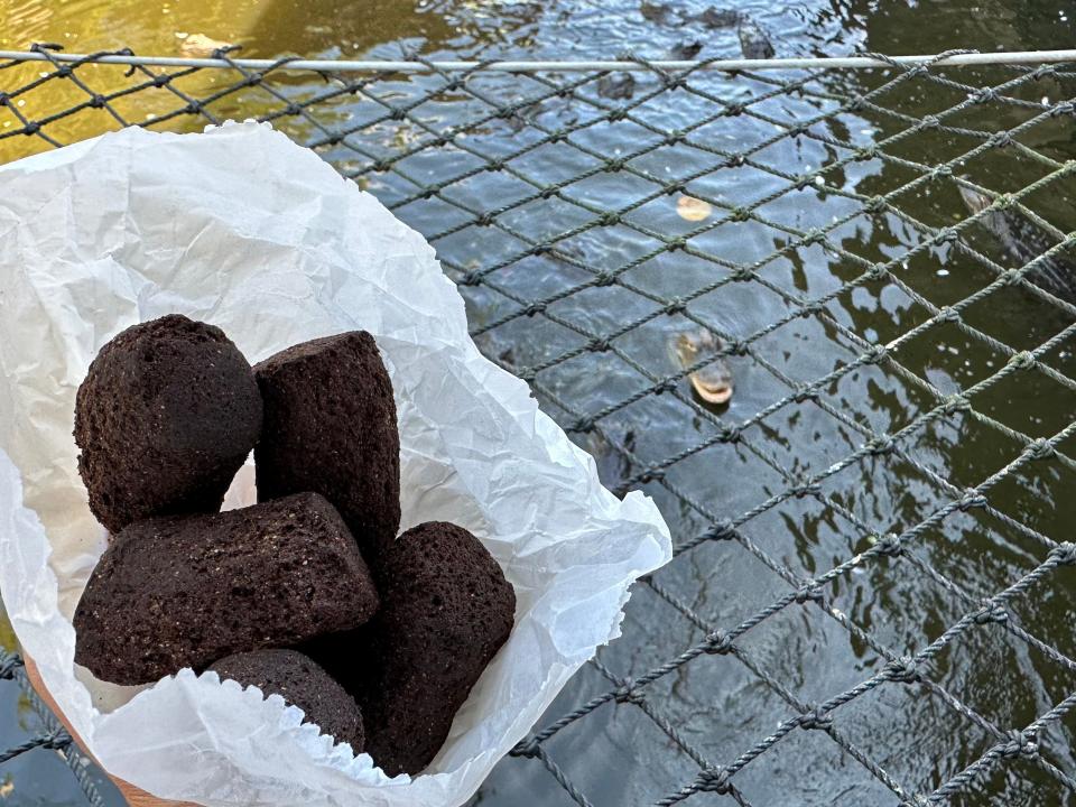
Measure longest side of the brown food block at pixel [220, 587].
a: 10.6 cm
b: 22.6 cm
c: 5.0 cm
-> c
